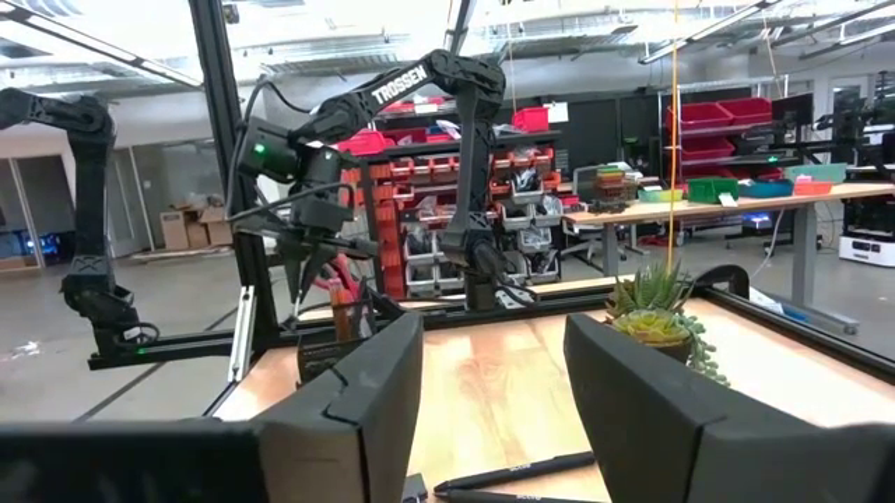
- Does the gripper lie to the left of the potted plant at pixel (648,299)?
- yes
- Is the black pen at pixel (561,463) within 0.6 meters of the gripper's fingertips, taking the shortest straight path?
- yes
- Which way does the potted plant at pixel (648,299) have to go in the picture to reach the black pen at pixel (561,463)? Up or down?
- down
